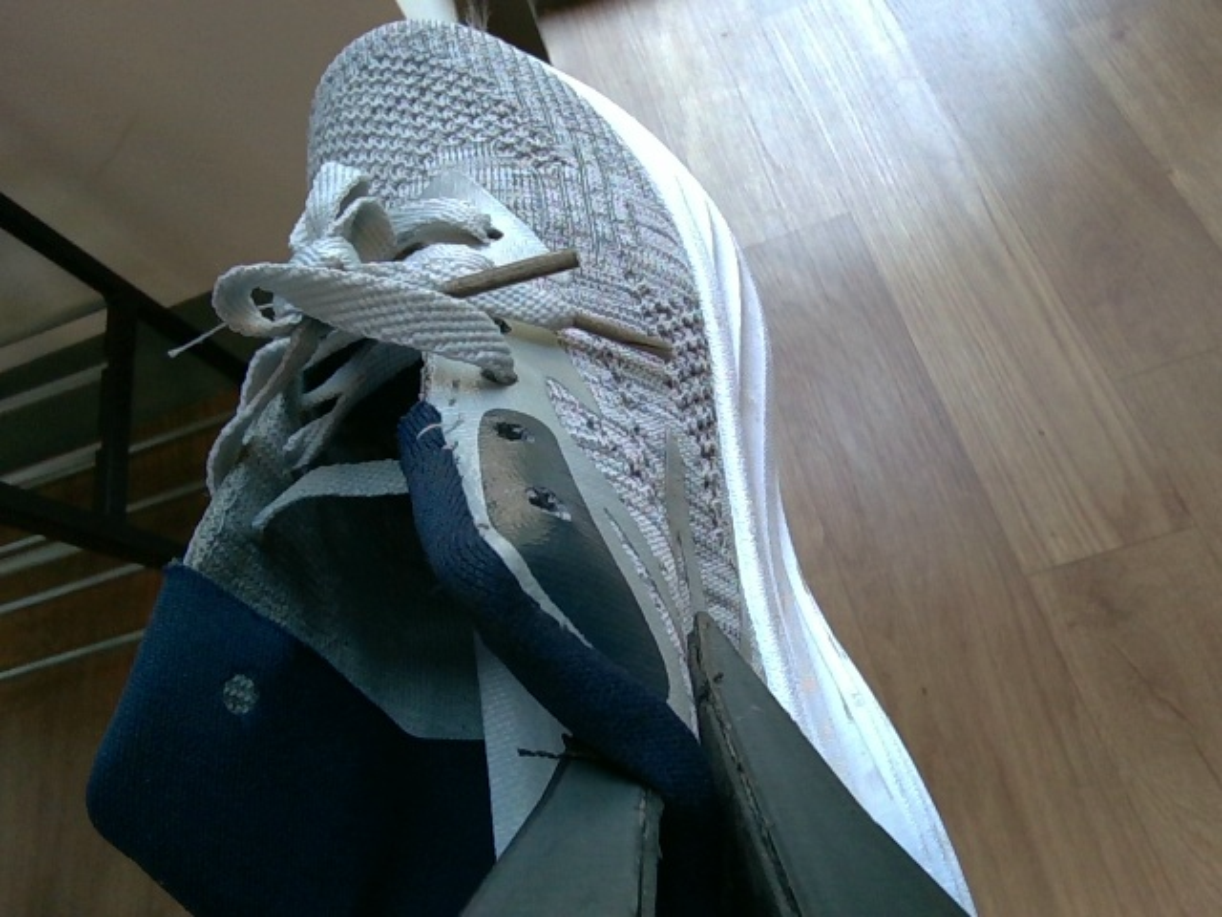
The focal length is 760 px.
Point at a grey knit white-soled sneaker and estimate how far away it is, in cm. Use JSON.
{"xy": [503, 554], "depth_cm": 7.4}
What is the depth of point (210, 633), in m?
0.117
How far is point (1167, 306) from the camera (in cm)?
55.6
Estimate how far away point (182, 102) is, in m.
0.418
